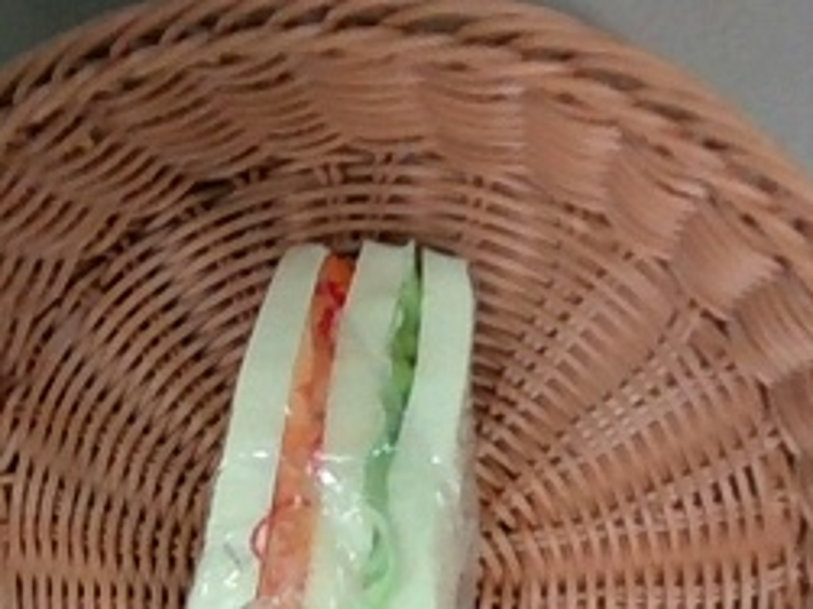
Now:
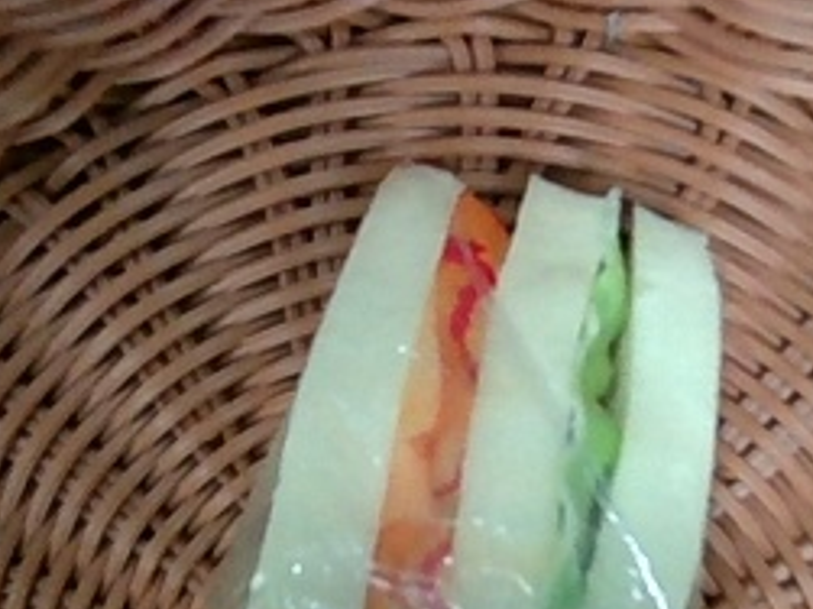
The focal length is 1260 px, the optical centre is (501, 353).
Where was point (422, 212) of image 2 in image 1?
[304, 269]
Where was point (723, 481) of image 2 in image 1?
[516, 405]
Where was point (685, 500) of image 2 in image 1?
[451, 401]
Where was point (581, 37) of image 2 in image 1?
[389, 156]
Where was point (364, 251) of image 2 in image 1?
[273, 295]
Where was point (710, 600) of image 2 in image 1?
[523, 481]
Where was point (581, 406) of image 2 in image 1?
[390, 361]
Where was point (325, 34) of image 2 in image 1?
[245, 174]
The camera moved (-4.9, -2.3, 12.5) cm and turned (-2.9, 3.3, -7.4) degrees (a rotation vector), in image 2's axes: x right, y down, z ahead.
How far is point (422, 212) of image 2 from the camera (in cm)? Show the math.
In image 1: (304, 269)
Lens distortion: small
Without the rotation = (304, 269) rotated by (2.9, -3.3, 7.4) degrees = (245, 174)
Disparity in x = 245 - 422 = -177 px
Pixels from centre = 245 - 501 = -256 px
Depth = (focal length × move right - pixels from centre × move ahead) / disparity = (1260 × (-4.9) - (-256) × 12.5) / (-177) = (-6174 - (-3200)) / (-177) = -2974 / (-177) = 16.8 cm
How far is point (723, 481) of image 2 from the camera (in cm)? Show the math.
In image 1: (516, 405)
Lens distortion: small
Without the rotation = (516, 405) rotated by (2.9, -3.3, 7.4) degrees = (441, 338)
Disparity in x = 441 - 723 = -282 px
Pixels from centre = 441 - 501 = -60 px
Depth = (focal length × move right - pixels from centre × move ahead) / disparity = (1260 × (-4.9) - (-60) × 12.5) / (-282) = (-6174 - (-750)) / (-282) = -5424 / (-282) = 19.2 cm
